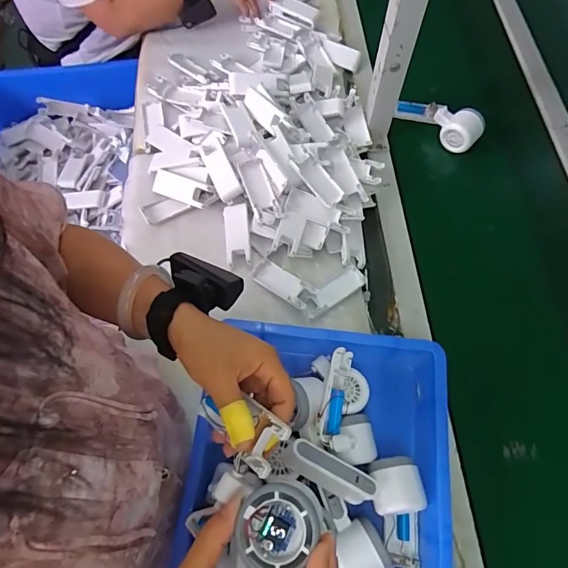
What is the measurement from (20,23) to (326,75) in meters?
0.770

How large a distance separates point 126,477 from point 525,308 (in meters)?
0.694

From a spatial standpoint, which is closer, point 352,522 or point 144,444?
point 144,444

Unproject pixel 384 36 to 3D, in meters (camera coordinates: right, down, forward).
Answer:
(0.140, -0.346, 0.585)

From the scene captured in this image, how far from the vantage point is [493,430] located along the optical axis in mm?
737

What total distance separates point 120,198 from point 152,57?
29.4 cm

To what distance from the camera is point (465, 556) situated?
1.623 ft

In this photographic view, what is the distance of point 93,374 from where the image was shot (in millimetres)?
315

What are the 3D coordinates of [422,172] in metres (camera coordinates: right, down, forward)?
(0.258, -0.209, 0.784)

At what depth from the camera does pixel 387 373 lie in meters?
0.570

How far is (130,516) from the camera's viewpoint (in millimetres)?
315

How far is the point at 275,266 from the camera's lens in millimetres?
635

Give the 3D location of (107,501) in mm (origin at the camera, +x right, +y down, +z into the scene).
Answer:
(-127, 156, 300)

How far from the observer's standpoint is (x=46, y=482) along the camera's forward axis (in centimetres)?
26.1

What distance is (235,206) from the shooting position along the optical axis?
2.163 ft

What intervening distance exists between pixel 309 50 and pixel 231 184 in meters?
0.354

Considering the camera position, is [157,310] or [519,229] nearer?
[157,310]

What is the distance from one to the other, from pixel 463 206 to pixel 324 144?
0.911 feet

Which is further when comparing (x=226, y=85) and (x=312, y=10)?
(x=312, y=10)

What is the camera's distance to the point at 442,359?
0.515m

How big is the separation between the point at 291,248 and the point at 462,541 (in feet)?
1.425

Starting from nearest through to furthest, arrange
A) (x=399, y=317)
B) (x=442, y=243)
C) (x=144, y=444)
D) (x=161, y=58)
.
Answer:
1. (x=144, y=444)
2. (x=399, y=317)
3. (x=442, y=243)
4. (x=161, y=58)

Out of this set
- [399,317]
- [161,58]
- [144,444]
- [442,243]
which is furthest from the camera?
[161,58]
